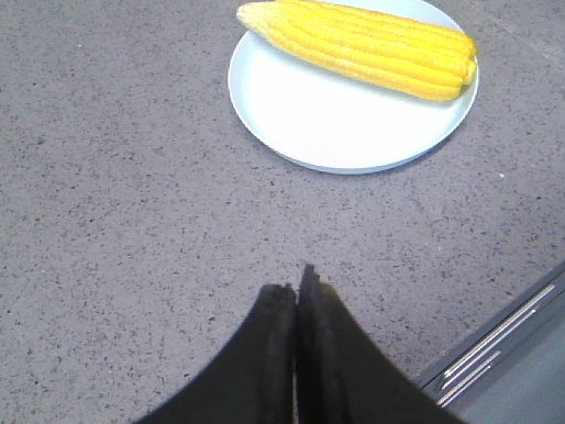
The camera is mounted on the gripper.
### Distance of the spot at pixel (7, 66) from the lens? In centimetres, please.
46.3 centimetres

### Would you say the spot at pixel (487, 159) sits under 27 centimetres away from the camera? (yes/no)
no

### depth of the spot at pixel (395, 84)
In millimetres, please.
382 millimetres

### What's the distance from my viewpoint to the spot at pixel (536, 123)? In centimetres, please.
38.0 centimetres

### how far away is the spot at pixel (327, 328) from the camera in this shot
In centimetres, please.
9.7 centimetres

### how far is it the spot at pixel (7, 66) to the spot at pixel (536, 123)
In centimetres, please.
42.5 centimetres

